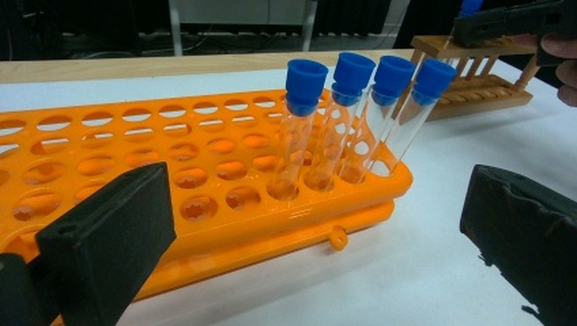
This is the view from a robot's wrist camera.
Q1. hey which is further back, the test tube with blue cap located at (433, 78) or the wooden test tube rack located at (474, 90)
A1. The wooden test tube rack

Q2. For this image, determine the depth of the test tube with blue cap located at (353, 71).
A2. About 12.2 centimetres

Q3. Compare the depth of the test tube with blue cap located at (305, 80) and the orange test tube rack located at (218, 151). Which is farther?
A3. The orange test tube rack

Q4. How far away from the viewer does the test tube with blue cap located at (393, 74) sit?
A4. About 13.0 centimetres

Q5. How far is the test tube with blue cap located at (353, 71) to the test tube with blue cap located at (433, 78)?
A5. About 4.7 centimetres

